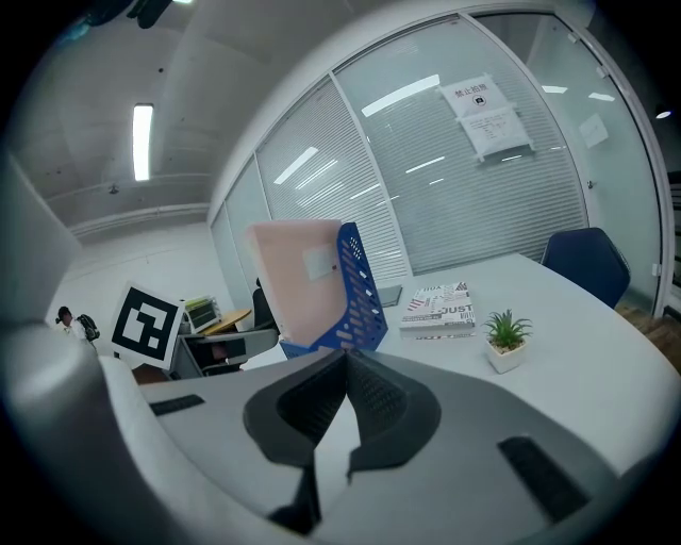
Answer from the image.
Q1. Quick one: how much further out is the point at (236, 307) than the point at (441, 198)?
A: 4.0 m B: 2.0 m
A1. B

Q2. What's the depth of the point at (234, 298) in this frame?
A: 2.7 m B: 5.7 m C: 25.6 m D: 12.1 m
A2. A

Q3. Does the point at (337, 183) appear deeper in the image than the point at (466, 320)?
A: Yes B: No
A3. A

Q4. Estimate how far the point at (466, 320) lies from the point at (337, 183) in the physical scene.
A: 0.6 m B: 1.1 m C: 2.0 m D: 3.8 m
A4. B

Q5. How far is the point at (211, 220) from me, looking through this camera?
A: 3.7 m B: 1.6 m C: 2.5 m
A5. C

Q6. I'm checking: the point at (258, 294) further than 3 m from the camera?
A: No B: Yes
A6. A

